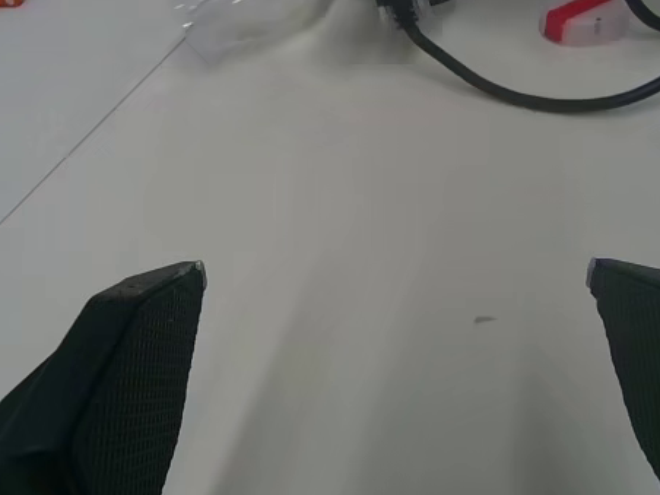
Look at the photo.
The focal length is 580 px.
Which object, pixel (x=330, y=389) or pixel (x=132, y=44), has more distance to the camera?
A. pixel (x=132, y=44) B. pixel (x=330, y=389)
A
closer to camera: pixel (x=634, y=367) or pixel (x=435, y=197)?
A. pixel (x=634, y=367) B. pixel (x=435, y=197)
A
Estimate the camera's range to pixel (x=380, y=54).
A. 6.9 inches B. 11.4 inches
B
